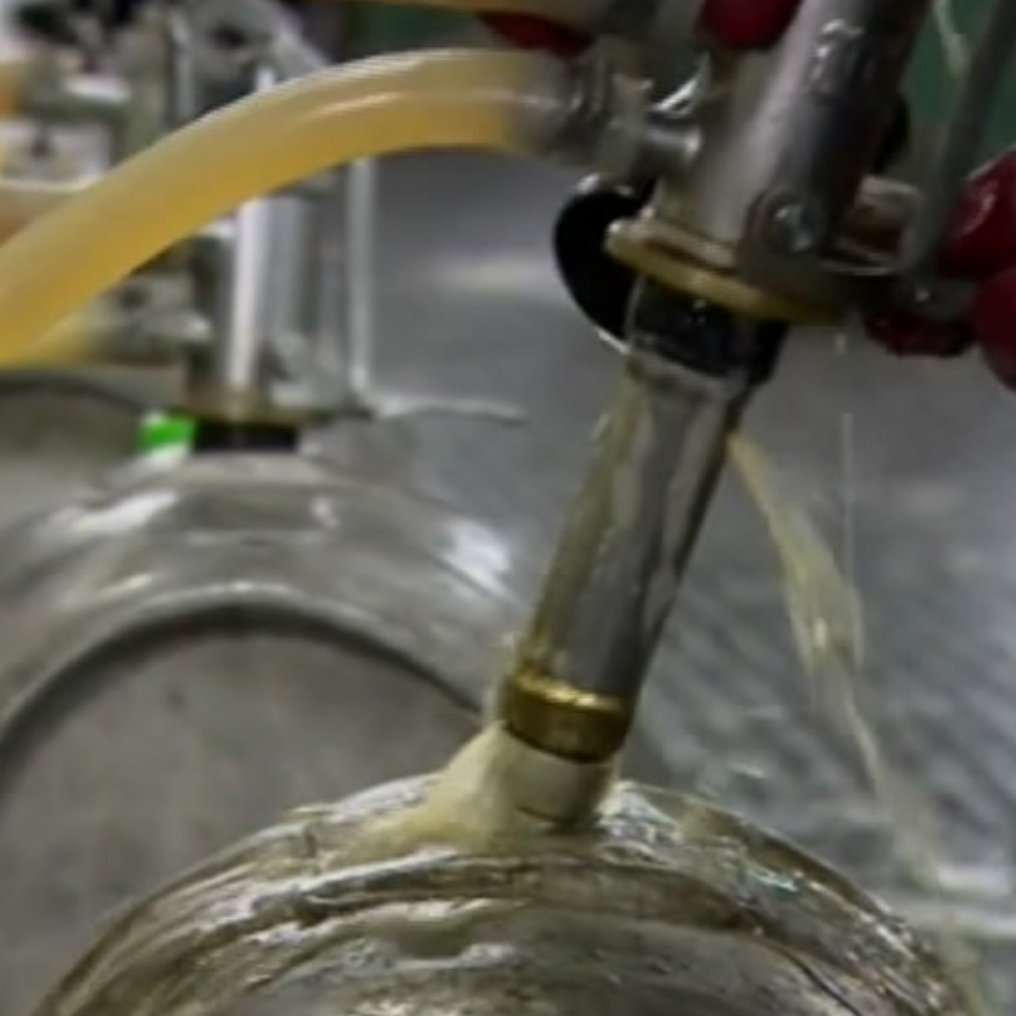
The filling nozzle at 635,524 has a width of 0.05 meters.
Between the black rubber fitting at 245,436 and the filling nozzle at 635,524, the one lying at greater depth is the black rubber fitting.
Regardless of how they appear in the image, the bigger of the black rubber fitting at 245,436 and the filling nozzle at 635,524 is the filling nozzle.
